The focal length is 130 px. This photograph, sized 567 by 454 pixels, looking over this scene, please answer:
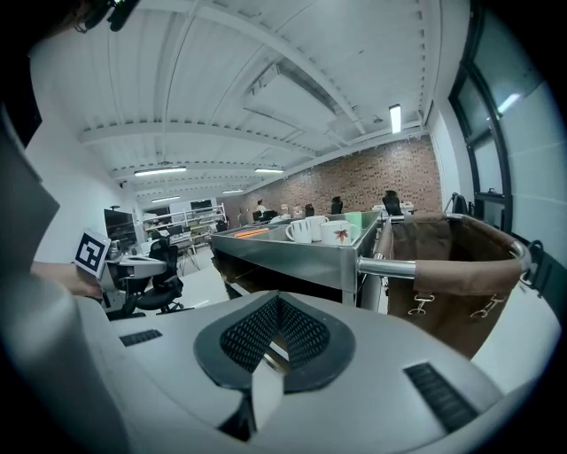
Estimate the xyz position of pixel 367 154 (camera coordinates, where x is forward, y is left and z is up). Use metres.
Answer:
(3.160, -2.495, 2.034)

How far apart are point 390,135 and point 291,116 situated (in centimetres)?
288.3

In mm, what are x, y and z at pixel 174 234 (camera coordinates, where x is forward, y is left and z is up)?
(4512, 4120, -331)

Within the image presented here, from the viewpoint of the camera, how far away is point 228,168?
3977 millimetres

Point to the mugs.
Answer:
[323, 231]

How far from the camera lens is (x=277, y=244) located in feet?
0.964

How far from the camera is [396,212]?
2193 mm

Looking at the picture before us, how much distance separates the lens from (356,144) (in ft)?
10.584

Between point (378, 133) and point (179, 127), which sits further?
point (378, 133)

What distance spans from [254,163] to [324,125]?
2.943 m

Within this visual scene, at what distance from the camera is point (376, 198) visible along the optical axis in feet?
10.816

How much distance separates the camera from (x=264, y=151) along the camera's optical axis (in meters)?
3.638

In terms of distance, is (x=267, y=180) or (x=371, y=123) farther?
(x=267, y=180)

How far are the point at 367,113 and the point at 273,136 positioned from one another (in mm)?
2234

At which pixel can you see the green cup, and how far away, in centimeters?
(355, 217), 47.3 centimeters

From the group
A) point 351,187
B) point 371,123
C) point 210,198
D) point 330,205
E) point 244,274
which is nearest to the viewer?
point 244,274

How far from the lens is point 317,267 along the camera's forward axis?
0.230m

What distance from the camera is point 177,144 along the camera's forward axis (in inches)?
85.10

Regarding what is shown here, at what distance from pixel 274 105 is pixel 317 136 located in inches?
85.96
